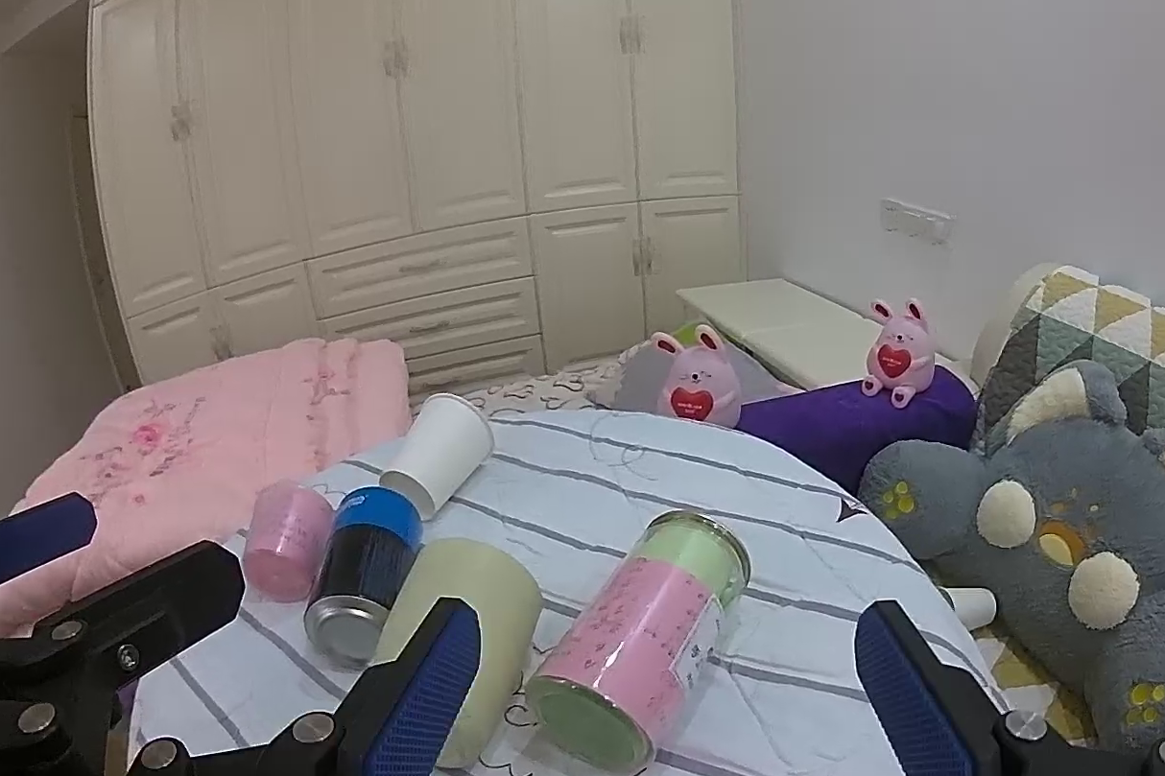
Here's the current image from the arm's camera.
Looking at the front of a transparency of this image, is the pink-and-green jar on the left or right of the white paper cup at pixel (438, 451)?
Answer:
right
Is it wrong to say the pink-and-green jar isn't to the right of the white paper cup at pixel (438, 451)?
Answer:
yes
